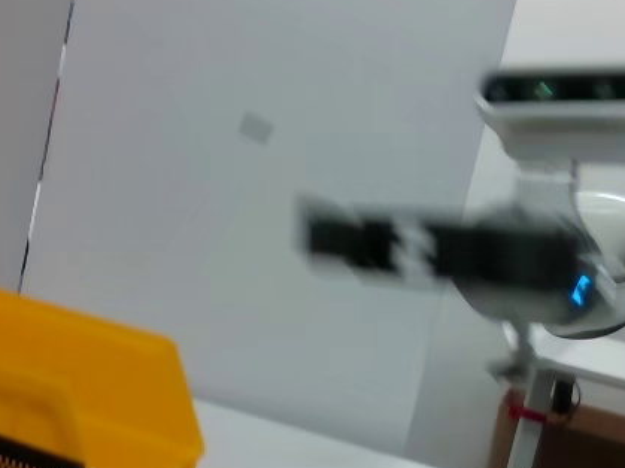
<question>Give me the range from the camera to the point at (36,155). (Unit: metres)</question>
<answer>0.86 m</answer>
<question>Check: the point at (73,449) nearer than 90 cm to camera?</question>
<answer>yep</answer>
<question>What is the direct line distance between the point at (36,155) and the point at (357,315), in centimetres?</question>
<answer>34 cm</answer>
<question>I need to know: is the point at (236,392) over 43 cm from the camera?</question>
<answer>yep</answer>
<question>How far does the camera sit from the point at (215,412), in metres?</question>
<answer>0.83 m</answer>
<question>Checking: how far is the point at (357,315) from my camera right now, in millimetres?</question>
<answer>856 mm</answer>
